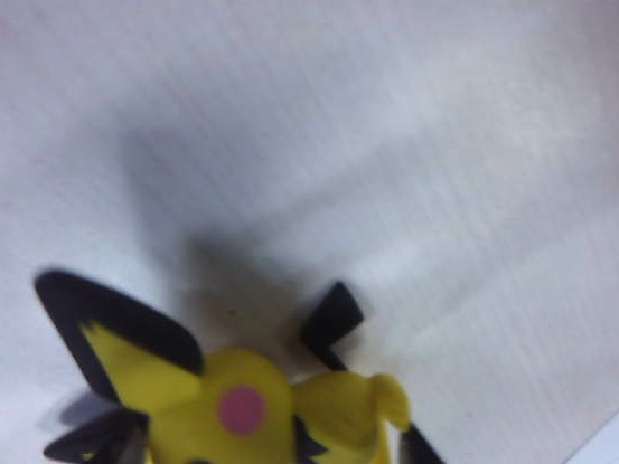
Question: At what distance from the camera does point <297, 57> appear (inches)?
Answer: Maybe 3.2 in.

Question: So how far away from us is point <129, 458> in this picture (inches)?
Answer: Point <129, 458> sits about 3.4 in away.

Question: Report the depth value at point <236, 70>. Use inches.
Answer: Around 3.3 in.

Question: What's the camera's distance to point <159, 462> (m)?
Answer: Close to 0.089 m.

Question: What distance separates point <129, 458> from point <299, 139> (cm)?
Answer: My estimate is 6.2 cm.

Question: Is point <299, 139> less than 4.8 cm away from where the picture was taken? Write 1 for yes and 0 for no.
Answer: 0

